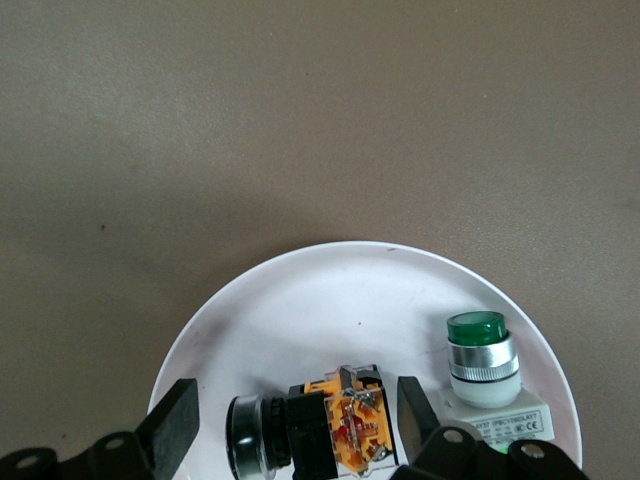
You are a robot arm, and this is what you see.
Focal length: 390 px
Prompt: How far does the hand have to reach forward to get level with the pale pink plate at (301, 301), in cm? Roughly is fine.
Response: 2 cm

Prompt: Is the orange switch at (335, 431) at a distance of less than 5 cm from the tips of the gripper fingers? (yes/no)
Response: yes

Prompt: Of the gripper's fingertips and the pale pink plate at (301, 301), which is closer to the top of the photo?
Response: the pale pink plate at (301, 301)

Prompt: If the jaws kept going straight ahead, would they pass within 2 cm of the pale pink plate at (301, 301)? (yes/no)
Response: no

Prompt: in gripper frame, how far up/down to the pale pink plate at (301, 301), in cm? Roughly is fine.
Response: up 3 cm

